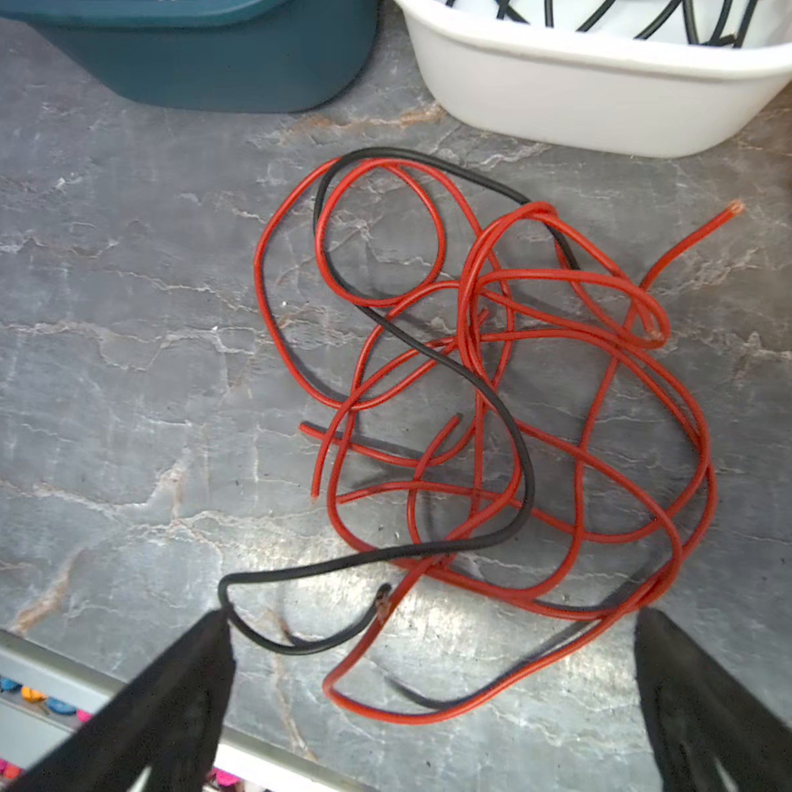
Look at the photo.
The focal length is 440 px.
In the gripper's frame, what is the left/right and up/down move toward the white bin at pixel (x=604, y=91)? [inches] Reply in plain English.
The sideways and vertical offset from the gripper's axis to the white bin at pixel (x=604, y=91) is 2.3 inches right and 4.0 inches up.
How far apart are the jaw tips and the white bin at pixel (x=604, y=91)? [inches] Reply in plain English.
The straight-line distance between the gripper tips and the white bin is 6.2 inches.
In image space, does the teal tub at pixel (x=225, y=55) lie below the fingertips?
No.
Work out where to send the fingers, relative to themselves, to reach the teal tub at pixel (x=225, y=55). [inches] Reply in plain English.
The TCP reaches the teal tub after a tool-frame translation of 2.9 inches left, 4.5 inches up and 5.3 inches forward.
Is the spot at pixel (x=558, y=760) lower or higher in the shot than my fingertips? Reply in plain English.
The spot at pixel (x=558, y=760) is lower in the shot.
